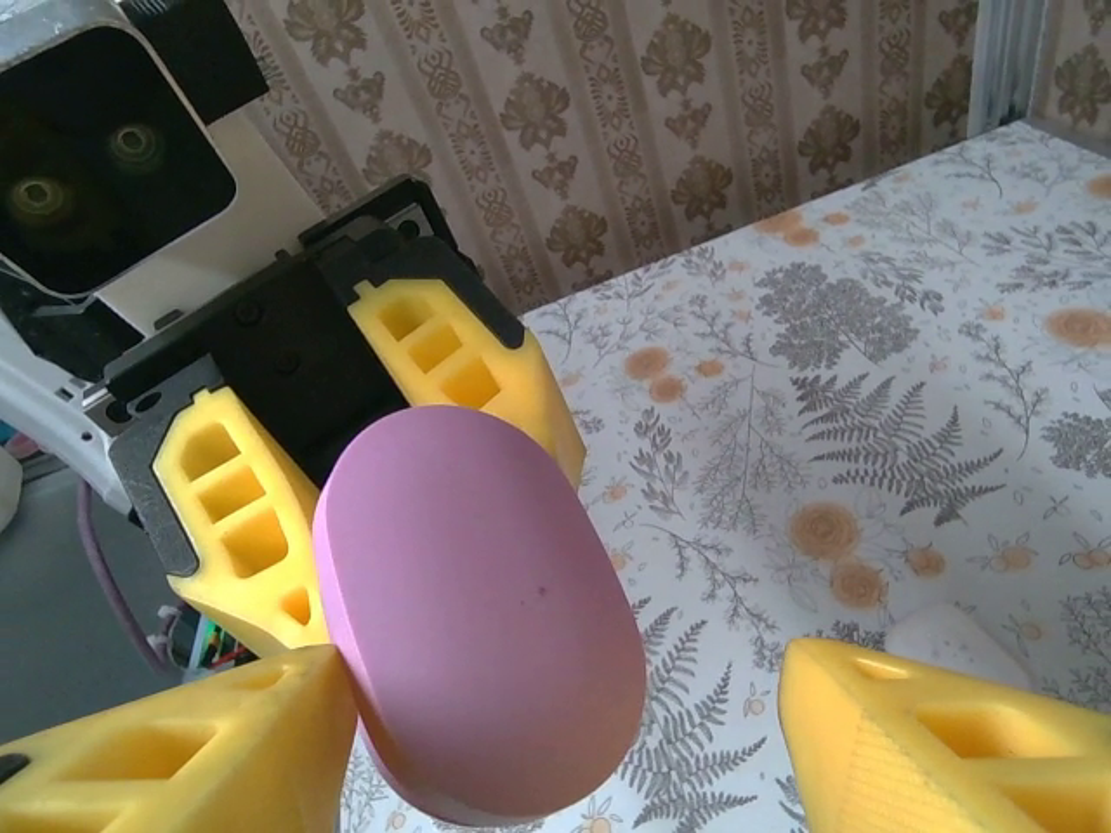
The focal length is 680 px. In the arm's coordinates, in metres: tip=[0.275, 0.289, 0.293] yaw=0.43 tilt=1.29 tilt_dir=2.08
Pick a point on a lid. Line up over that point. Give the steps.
Lid: pixel (478, 608)
Where the gripper would land: (569, 674)
Error right in the picture ≈ -0.010 m
Error up in the picture ≈ 0.007 m
Picture right, in the arm's axes = (cos(yaw), sin(yaw)) = (cos(0.43), sin(0.43)) = (0.909, 0.417)
Picture up, in the arm's axes = (-sin(yaw), cos(yaw)) = (-0.417, 0.909)
Move = error right * picture right + error up * picture up = -0.010 * (0.909, 0.417) + 0.007 * (-0.417, 0.909) = (-0.012, 0.002) m
New position = tip + move = (0.275, 0.289) + (-0.012, 0.002) = (0.263, 0.291) m
Length of the move = sqrt((-0.012)^2 + 0.002^2) = 0.012 m
Lined up already (within 0.02 m)? 0.012 < 0.02, so yes
